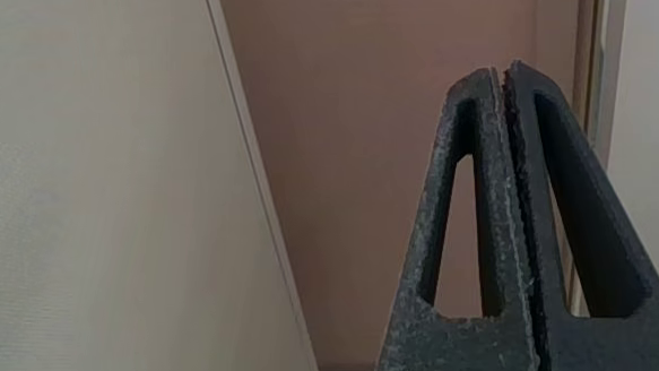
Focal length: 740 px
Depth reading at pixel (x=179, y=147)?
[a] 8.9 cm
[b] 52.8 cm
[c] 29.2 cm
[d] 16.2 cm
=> b
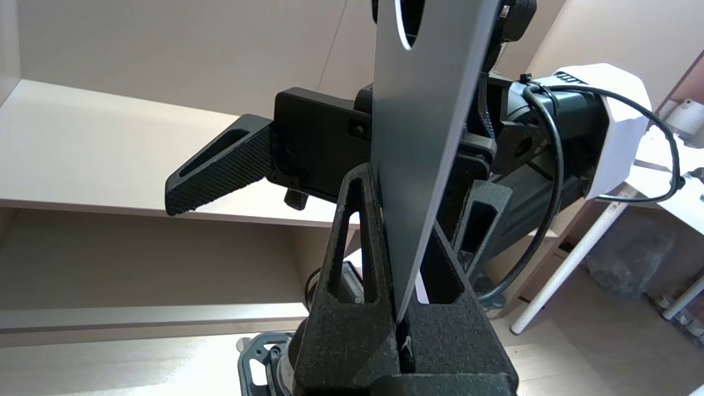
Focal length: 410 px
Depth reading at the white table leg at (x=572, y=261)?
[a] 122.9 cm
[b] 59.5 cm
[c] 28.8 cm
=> a
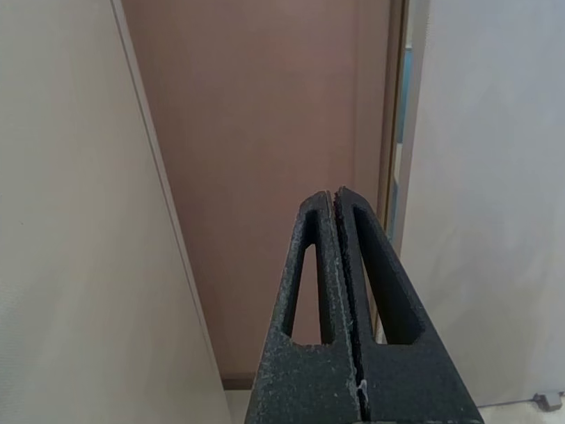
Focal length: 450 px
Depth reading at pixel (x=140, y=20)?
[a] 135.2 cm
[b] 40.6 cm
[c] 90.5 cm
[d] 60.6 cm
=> d
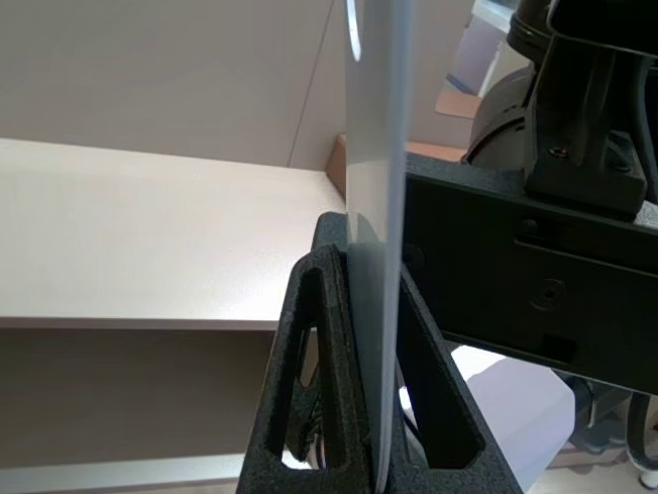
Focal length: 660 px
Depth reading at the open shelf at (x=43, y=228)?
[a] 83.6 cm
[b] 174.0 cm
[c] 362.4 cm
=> a
